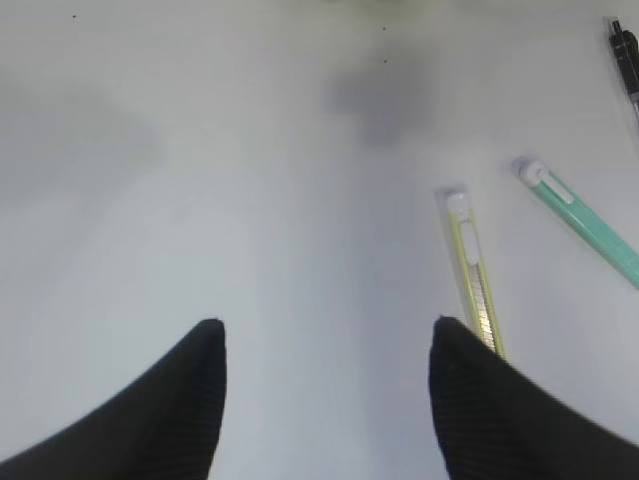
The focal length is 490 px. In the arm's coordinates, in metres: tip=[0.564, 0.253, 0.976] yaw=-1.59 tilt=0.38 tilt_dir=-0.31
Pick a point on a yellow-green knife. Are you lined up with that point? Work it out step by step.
Yellow-green knife: at (474, 275)
Spot straight below the gripper: (289, 270)
Error right in the picture ≈ 0.124 m
Error up in the picture ≈ -0.003 m
Picture right, in the arm's axes = (cos(yaw), sin(yaw)) = (cos(-1.59), sin(-1.59)) = (-0.019, -1.000)
Picture up, in the arm's axes = (-sin(yaw), cos(yaw)) = (1.000, -0.019)
Move = error right × picture right + error up × picture up = 0.124 × (-0.019, -1.000) + (-0.003) × (1.000, -0.019) = (-0.005, -0.124) m
New position = tip + move = (0.564, 0.253) + (-0.005, -0.124) = (0.559, 0.129) m
Length of the move = √((-0.005)² + (-0.124)²) = 0.124 m
Lined up (within 0.02 m)? 0.124 ≥ 0.02, so no
